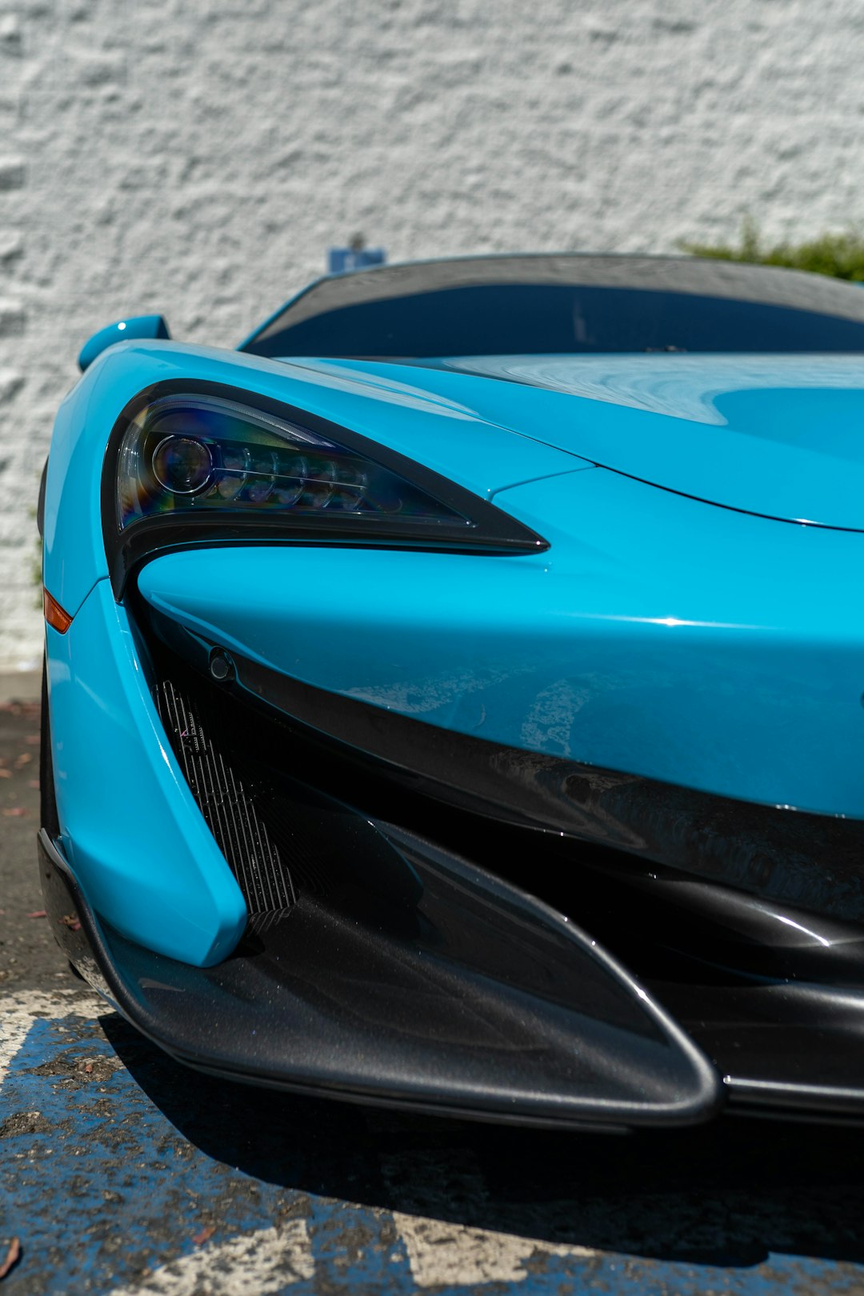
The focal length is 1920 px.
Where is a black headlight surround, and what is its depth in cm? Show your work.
Position in the image: (288, 522)
Edges: (102, 487), (548, 546)
Apparent size = √((548 - 102)² + (546 - 487)²) = 450 px
Actual size ≈ 50.2 cm
Depth = focal length · actual size / apparent size = 1920 · 50.2 / 450 = 214.2 cm
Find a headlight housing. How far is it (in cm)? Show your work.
Position in the image: (274, 484)
Edges: (106, 460), (546, 542)
Apparent size = √((546 - 106)² + (542 - 460)²) = 448 px
Actual size ≈ 50.7 cm
Depth = focal length · actual size / apparent size = 1920 · 50.7 / 448 = 217.3 cm
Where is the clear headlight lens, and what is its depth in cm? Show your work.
Position in the image: (254, 470)
Edges: (119, 449), (469, 518)
Apparent size = √((469 - 119)² + (518 - 449)²) = 357 px
Actual size ≈ 40.8 cm
Depth = focal length · actual size / apparent size = 1920 · 40.8 / 357 = 219.4 cm
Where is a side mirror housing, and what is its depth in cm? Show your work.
Position in the image: (122, 336)
Edges: (78, 355), (163, 319)
Apparent size = √((163 - 78)² + (355 - 319)²) = 92 px
Actual size ≈ 14.7 cm
Depth = focal length · actual size / apparent size = 1920 · 14.7 / 92 = 306.8 cm
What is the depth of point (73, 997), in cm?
276.3
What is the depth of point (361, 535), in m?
2.100
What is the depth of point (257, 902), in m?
2.141
